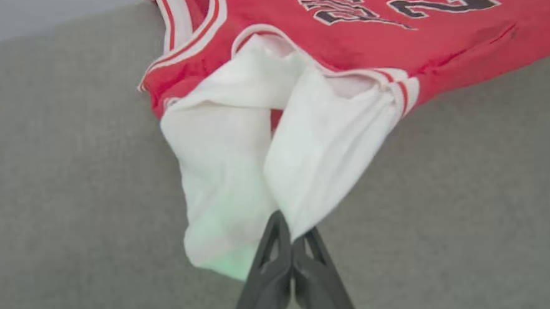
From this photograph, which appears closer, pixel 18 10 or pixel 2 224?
pixel 2 224

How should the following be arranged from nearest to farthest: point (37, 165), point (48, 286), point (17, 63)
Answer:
1. point (48, 286)
2. point (37, 165)
3. point (17, 63)

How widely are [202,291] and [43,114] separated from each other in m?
0.190

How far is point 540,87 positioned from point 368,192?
0.202 m

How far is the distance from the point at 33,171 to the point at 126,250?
0.320ft

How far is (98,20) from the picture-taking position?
0.978ft

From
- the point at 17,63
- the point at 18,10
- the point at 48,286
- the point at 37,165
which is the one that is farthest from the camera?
the point at 18,10

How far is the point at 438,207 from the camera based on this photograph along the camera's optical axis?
0.206 m

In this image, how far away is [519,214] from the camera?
0.206 meters

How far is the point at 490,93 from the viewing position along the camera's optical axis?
253mm

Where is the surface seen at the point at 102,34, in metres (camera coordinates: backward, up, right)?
(-0.288, 0.109, -0.157)

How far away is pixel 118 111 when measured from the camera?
24.4cm

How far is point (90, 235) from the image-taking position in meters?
0.200

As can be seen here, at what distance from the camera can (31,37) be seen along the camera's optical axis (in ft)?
0.955

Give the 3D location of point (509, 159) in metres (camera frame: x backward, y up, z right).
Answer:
(-0.225, -0.004, 0.183)

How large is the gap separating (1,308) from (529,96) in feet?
1.398

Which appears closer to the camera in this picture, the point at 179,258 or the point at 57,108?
the point at 179,258

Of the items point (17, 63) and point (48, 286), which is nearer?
point (48, 286)

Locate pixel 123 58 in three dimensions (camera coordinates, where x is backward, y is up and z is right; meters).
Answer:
(-0.272, 0.083, -0.130)

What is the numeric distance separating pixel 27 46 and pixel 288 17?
23.8 centimetres

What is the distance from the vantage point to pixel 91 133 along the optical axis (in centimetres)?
23.6

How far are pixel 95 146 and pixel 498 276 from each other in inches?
11.80

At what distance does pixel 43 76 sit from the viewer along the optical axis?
10.47 inches
